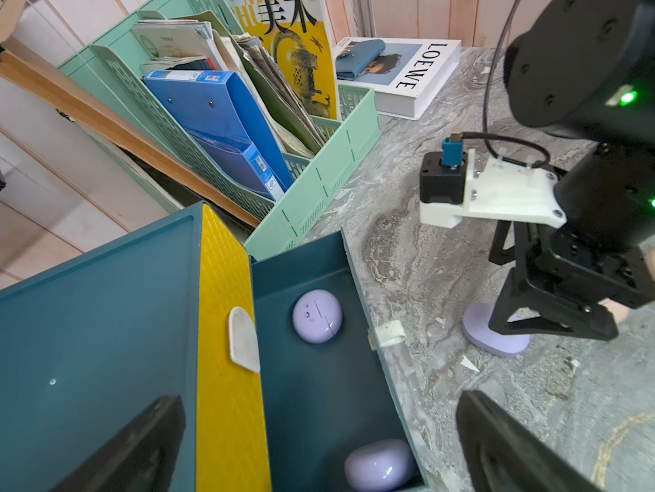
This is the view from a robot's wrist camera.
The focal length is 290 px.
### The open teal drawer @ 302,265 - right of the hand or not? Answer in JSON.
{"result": false}

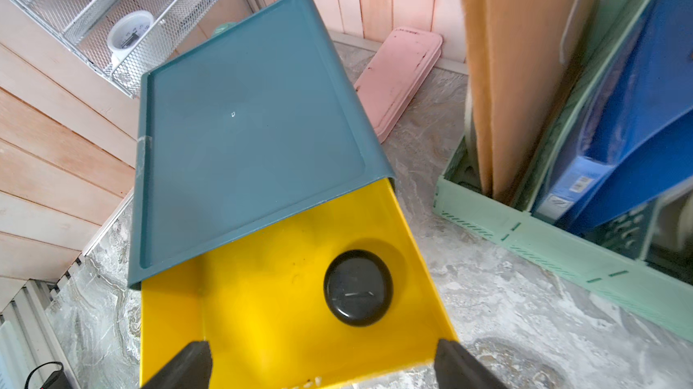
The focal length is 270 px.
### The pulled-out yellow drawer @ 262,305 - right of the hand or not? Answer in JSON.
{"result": false}

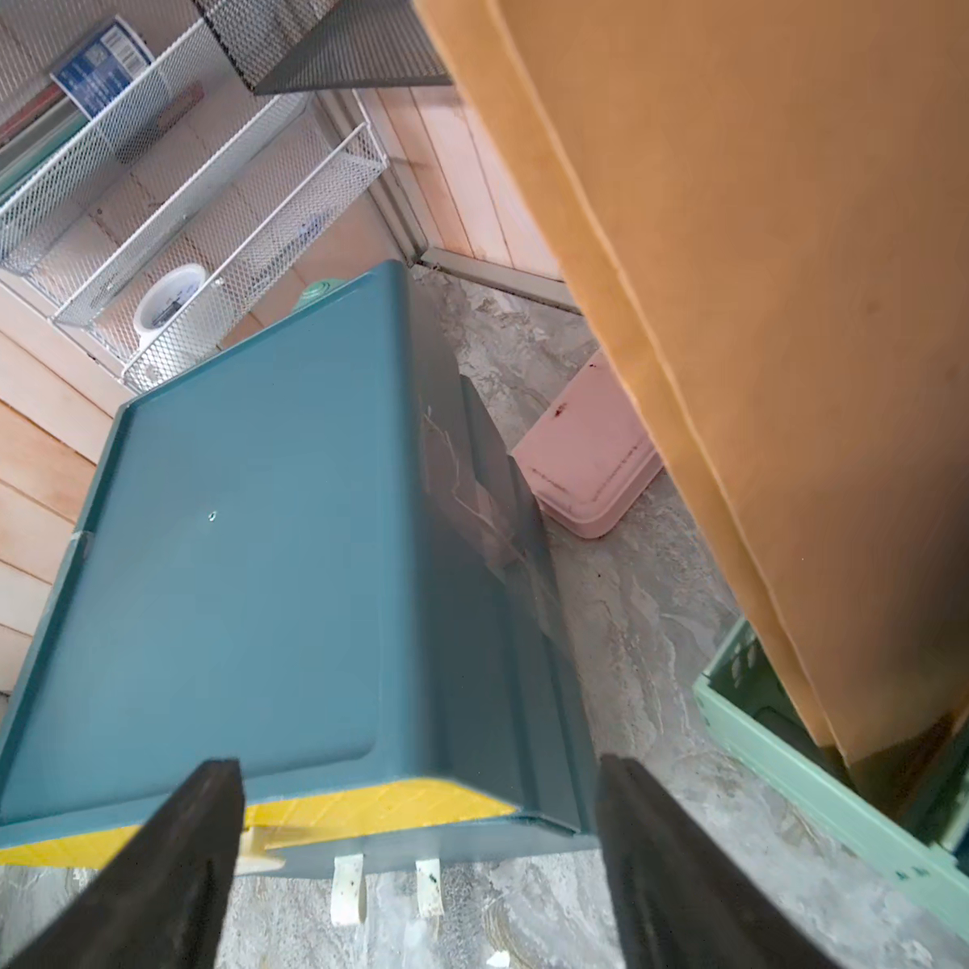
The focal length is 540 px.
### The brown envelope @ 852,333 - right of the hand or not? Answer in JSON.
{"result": true}

